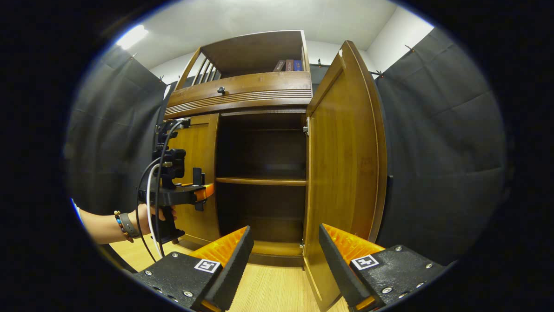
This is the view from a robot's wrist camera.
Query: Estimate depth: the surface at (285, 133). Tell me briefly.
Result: Estimated at 30.8 inches.
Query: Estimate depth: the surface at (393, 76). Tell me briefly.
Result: Estimated at 30.3 inches.
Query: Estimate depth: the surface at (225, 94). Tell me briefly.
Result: Estimated at 18.1 inches.
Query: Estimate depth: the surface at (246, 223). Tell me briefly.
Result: Estimated at 26.8 inches.
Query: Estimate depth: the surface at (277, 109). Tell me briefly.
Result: Estimated at 17.2 inches.
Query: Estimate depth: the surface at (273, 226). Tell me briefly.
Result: Estimated at 25.9 inches.
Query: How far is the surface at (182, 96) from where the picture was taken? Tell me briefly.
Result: About 19.0 inches from the camera.
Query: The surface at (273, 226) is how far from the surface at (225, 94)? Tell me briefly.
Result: Close to 27.0 inches.
